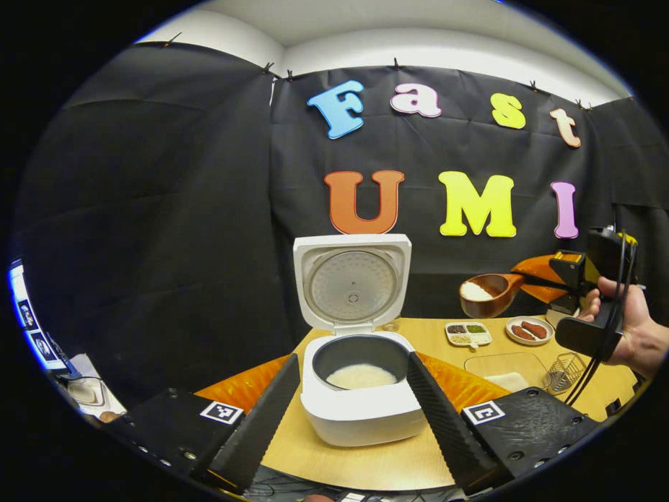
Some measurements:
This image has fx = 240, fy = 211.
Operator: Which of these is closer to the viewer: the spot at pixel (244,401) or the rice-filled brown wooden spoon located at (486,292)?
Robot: The spot at pixel (244,401) is closest.
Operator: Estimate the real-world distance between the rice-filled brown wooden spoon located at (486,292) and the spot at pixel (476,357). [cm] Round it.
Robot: About 47 centimeters, straight-line.
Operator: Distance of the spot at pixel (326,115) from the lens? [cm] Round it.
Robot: The spot at pixel (326,115) sits about 81 centimeters away.
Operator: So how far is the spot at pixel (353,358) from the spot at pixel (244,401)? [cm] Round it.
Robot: Straight line: 44 centimeters.
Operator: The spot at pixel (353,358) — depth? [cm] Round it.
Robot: The spot at pixel (353,358) sits about 46 centimeters away.
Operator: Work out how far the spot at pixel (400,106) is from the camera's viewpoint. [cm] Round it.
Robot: About 73 centimeters from the camera.
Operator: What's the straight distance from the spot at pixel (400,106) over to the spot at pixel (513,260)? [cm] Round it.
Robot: Just about 84 centimeters.
